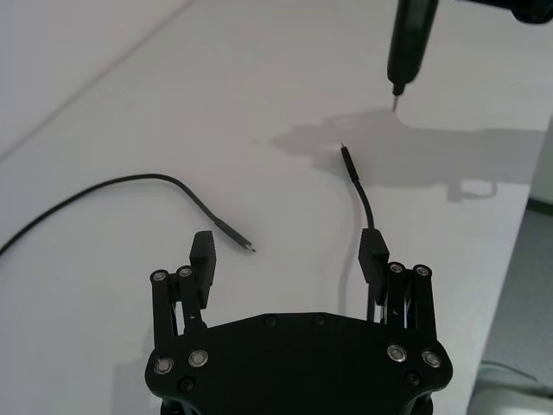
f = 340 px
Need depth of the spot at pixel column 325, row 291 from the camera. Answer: 243 mm
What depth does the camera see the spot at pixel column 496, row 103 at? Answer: 355 mm
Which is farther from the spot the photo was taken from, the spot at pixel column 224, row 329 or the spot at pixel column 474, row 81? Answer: the spot at pixel column 474, row 81
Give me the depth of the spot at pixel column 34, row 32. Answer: 398 mm
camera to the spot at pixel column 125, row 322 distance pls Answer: 234 mm
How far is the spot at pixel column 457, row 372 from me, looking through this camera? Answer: 209 mm
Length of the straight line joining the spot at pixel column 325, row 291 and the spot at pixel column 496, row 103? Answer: 283 mm
